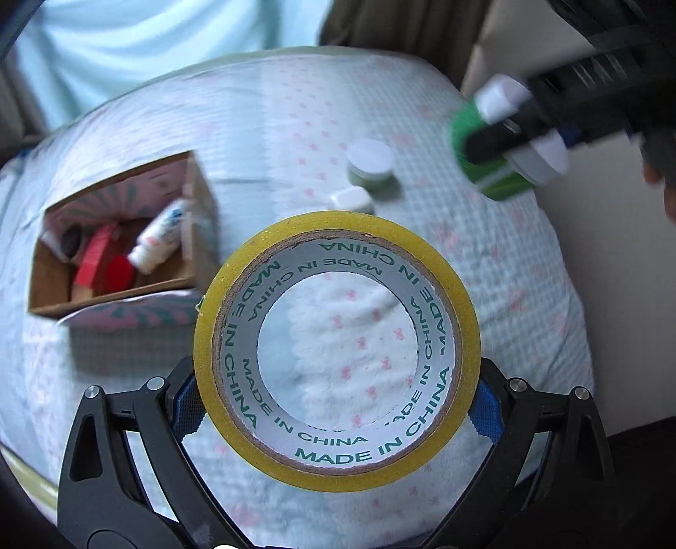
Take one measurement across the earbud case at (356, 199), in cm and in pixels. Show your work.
Physical size ~ 6.0 cm
Endpoints: (330, 196), (373, 201)
Size in the image = sqrt((373 - 330)**2 + (201 - 196)**2) = 43 px
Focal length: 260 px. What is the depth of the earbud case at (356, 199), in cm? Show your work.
Distance from the camera = focal length * physical size / size in the image = 260 * 6.0 / 43 = 36.3 cm
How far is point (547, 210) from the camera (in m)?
0.52
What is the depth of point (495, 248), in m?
0.35
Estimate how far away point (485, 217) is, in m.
0.37
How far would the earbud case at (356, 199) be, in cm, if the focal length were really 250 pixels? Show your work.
Distance from the camera = focal length * physical size / size in the image = 250 * 6.0 / 43 = 34.9 cm
